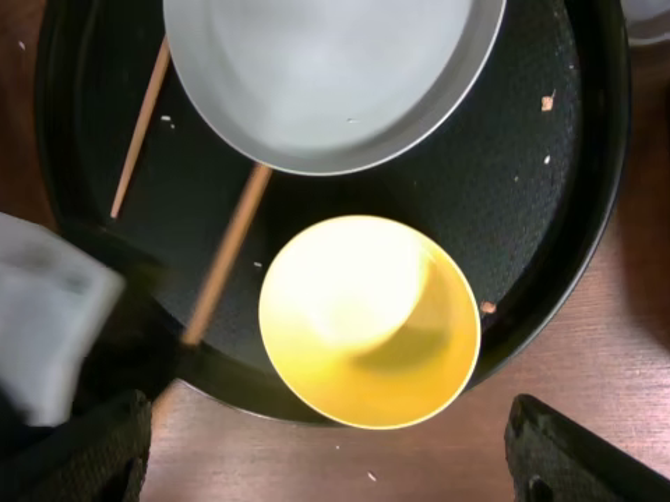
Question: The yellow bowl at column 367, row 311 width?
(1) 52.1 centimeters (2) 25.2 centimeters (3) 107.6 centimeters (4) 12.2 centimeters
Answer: (4) 12.2 centimeters

